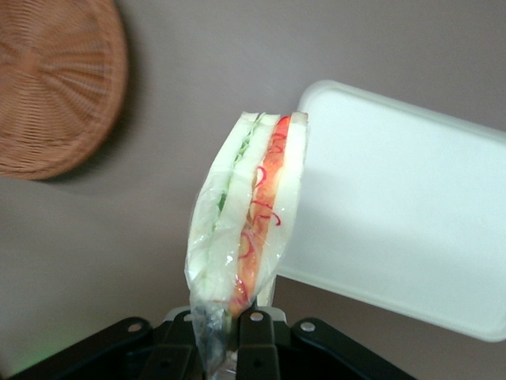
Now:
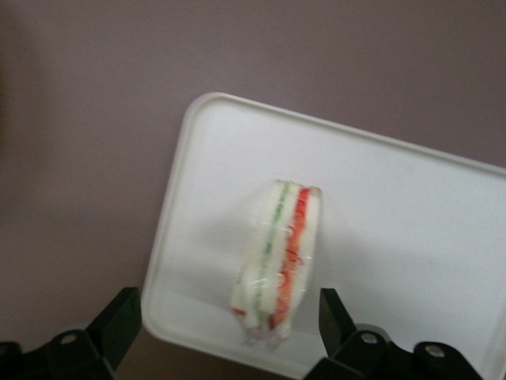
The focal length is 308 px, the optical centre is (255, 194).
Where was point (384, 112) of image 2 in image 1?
[460, 100]
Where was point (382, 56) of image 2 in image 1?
[463, 53]
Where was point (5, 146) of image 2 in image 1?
[147, 119]
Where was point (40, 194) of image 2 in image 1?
[174, 158]
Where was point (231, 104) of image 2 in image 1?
[336, 90]
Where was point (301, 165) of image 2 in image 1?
[389, 141]
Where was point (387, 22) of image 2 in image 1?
[471, 24]
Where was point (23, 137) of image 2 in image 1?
[162, 112]
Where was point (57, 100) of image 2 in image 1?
[191, 82]
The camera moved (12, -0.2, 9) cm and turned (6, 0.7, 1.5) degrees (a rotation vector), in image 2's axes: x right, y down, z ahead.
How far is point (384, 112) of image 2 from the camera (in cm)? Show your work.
Same point in image 1: (460, 100)
Lens distortion: small
With the camera's turn undone = (460, 100) rotated by (-6, -0.7, -1.5) degrees = (447, 130)
Parallax in x = 447 - 384 = 63 px
Pixels from centre = 447 - 255 = 192 px
Depth = (focal length * move right - pixels from centre * move ahead) / parallax = (308 * 12 - 192 * 9) / 63 = (3696 - 1728) / 63 = 1968 / 63 = 31.2 cm
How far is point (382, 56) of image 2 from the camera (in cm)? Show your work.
Same point in image 1: (463, 53)
Lens distortion: small
With the camera's turn undone = (463, 53) rotated by (-6, -0.7, -1.5) degrees = (446, 86)
Parallax in x = 446 - 382 = 64 px
Pixels from centre = 446 - 255 = 191 px
Depth = (focal length * move right - pixels from centre * move ahead) / parallax = (308 * 12 - 191 * 9) / 64 = (3696 - 1719) / 64 = 1977 / 64 = 30.9 cm
